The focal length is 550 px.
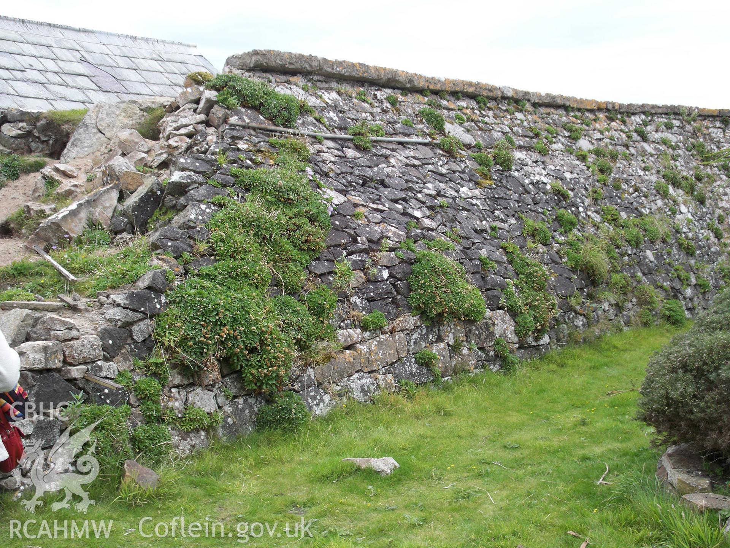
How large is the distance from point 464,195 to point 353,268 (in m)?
3.98

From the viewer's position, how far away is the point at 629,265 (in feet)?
42.7

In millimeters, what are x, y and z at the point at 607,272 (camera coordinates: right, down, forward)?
(5352, -38, 12227)

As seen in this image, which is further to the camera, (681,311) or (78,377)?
(681,311)

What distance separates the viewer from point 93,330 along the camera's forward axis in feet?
18.7

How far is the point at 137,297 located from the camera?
614 centimetres

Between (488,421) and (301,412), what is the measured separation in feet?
8.78

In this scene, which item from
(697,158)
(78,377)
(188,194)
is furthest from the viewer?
(697,158)

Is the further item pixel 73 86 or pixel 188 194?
pixel 73 86

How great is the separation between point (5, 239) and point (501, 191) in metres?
9.25

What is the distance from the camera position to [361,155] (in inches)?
412

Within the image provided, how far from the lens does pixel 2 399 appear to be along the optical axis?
4.38m

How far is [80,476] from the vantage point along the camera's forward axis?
500 cm

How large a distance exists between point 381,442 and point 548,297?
5.36 meters

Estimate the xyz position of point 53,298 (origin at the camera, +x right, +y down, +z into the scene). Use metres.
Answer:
(-3.49, 0.27, 6.20)

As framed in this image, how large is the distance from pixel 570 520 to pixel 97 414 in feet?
14.4

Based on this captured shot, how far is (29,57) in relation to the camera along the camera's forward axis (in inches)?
510

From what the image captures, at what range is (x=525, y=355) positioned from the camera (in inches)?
390

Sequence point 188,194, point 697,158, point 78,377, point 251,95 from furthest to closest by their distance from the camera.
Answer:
point 697,158
point 251,95
point 188,194
point 78,377

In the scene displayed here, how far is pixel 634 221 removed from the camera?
1400cm

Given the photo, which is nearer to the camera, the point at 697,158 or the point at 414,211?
the point at 414,211

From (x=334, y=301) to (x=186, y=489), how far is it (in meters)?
3.22

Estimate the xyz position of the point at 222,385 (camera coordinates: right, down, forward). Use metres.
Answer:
(-1.63, 1.28, 6.35)
